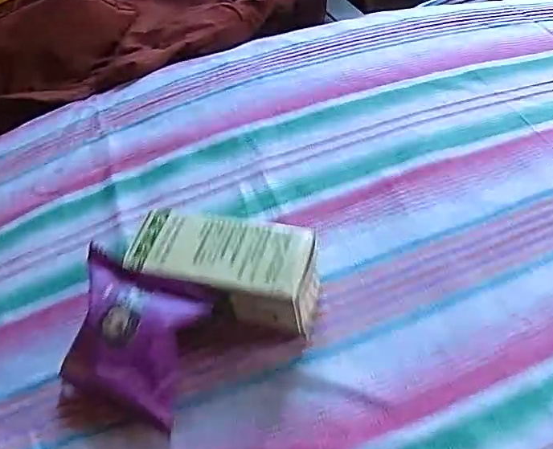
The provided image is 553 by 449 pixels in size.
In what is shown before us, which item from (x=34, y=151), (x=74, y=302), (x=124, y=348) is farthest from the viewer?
(x=34, y=151)

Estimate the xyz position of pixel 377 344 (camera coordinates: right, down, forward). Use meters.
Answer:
(0.040, 0.046, 0.185)

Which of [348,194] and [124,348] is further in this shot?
[348,194]

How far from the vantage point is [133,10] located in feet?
1.479

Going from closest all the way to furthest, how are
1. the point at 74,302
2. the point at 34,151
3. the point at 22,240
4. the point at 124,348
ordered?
the point at 124,348 < the point at 74,302 < the point at 22,240 < the point at 34,151

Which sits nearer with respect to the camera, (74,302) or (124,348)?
(124,348)

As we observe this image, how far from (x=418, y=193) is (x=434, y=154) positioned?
1.19 inches

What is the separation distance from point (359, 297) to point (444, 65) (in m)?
0.183

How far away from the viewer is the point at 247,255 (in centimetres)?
18.3

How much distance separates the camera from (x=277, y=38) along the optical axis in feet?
1.122

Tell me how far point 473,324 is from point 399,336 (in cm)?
3.1

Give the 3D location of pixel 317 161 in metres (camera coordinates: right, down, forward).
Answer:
(0.021, -0.032, 0.253)

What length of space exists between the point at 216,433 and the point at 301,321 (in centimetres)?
5.3

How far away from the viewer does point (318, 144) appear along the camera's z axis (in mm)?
261

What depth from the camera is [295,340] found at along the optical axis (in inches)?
7.51

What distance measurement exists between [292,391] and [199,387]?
0.037 metres

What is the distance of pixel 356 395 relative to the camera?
17.3 centimetres

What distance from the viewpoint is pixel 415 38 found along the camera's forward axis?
32.3 centimetres

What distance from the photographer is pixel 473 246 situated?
208mm

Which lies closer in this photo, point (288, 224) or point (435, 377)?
point (435, 377)

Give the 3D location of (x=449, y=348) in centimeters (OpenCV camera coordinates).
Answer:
(6.8, 4.6, 18.0)

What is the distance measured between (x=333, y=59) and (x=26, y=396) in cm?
26.6

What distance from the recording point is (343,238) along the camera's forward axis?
219 mm
